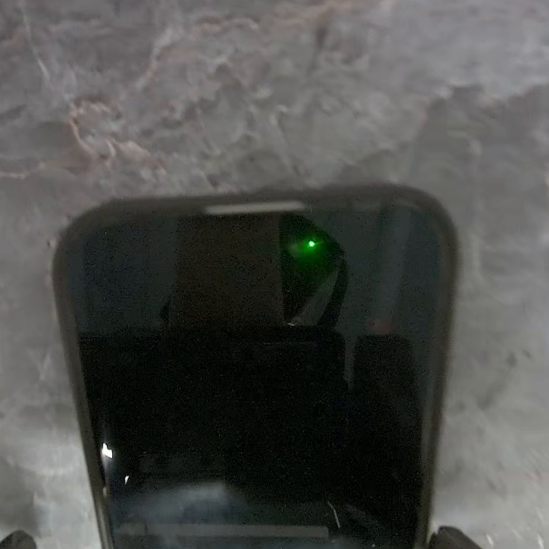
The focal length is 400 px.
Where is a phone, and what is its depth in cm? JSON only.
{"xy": [253, 316], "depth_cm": 8.6}
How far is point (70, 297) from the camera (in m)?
0.084
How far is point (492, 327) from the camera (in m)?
0.090
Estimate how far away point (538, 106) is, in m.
0.077
